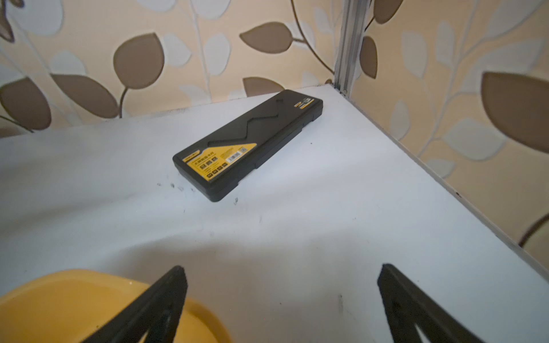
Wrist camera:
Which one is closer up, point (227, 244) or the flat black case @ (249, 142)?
Point (227, 244) is nearer.

